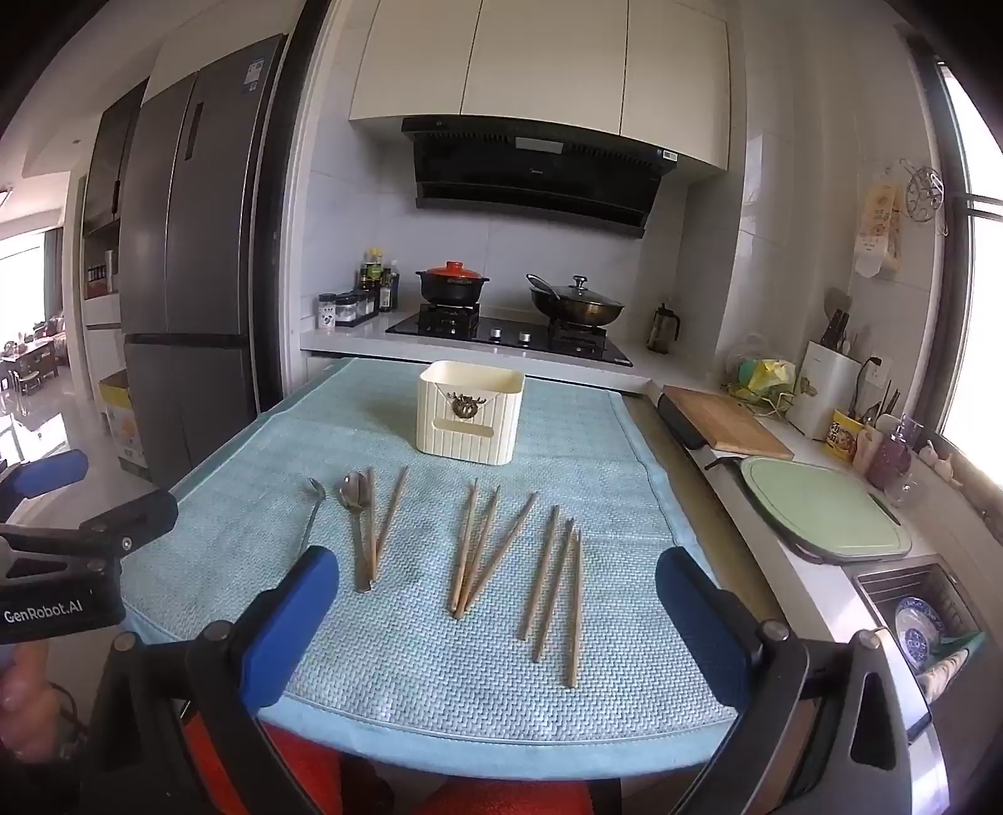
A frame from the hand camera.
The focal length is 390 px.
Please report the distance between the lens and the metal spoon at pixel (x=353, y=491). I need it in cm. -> 48.8
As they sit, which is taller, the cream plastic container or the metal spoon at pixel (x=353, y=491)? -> cream plastic container
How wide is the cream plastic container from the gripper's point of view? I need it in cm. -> 15.8
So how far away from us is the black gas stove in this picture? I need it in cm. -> 123.3
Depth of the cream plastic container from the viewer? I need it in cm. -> 58.8
